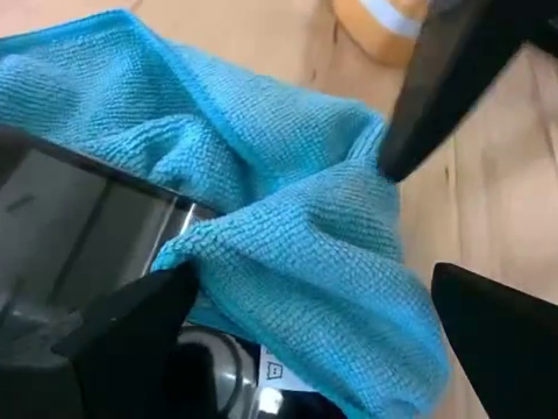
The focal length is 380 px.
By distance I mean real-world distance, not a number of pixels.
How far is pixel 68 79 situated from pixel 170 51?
4.0 cm

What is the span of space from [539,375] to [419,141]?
52 mm

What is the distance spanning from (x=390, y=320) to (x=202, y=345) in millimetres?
57

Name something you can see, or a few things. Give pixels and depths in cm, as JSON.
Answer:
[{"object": "orange bottle", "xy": [378, 25], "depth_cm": 20.9}]

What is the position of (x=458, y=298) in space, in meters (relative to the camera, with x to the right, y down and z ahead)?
(0.045, 0.022, 0.093)

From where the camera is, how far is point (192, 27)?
0.601 feet

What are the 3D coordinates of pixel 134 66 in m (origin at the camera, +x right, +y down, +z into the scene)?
(-0.059, -0.058, 0.152)

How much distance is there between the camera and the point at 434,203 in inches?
7.25

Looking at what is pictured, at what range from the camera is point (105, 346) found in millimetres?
66

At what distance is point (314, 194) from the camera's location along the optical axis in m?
0.117

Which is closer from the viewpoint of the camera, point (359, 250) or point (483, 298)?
point (483, 298)

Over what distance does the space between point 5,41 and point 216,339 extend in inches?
5.22

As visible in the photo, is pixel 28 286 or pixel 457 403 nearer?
pixel 28 286

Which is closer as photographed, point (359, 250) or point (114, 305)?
point (114, 305)

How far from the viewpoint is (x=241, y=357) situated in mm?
117

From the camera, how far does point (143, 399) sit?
0.081 m

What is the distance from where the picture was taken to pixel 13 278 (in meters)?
0.107

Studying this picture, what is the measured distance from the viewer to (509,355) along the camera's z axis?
3.01 inches
